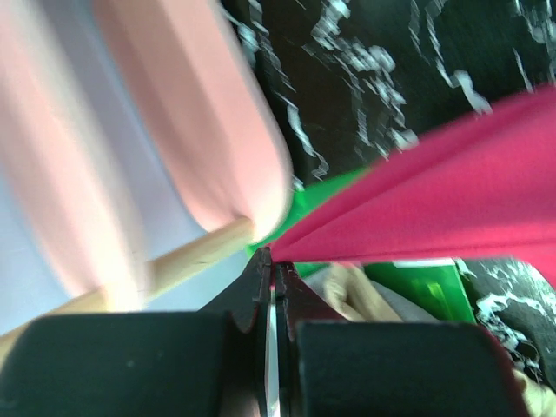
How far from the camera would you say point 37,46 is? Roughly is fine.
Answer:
approximately 19 cm
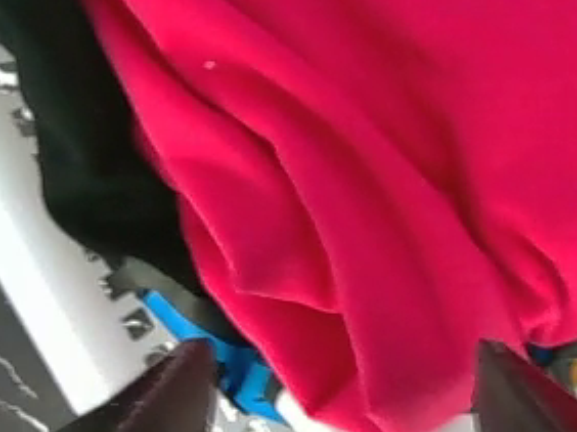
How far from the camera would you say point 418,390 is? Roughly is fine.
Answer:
approximately 16 cm
